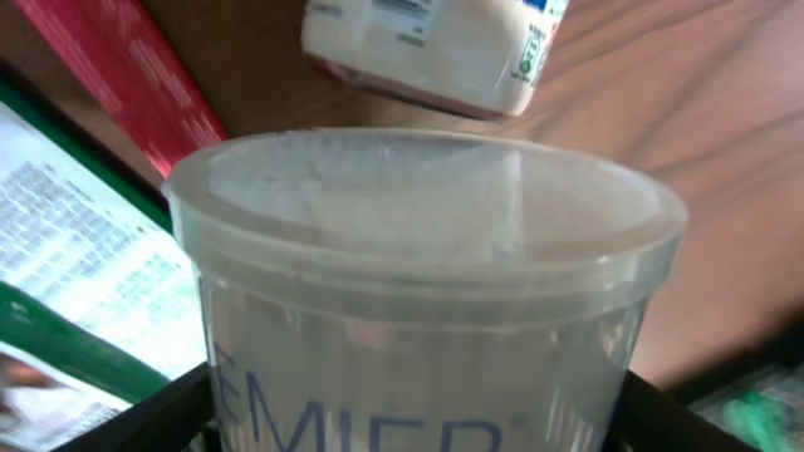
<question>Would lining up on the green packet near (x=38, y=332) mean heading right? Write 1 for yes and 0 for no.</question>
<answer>0</answer>
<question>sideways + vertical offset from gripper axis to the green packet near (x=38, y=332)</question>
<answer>left: 13.5 centimeters and down: 2.8 centimeters</answer>
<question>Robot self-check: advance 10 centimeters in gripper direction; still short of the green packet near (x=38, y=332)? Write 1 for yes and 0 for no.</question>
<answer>0</answer>
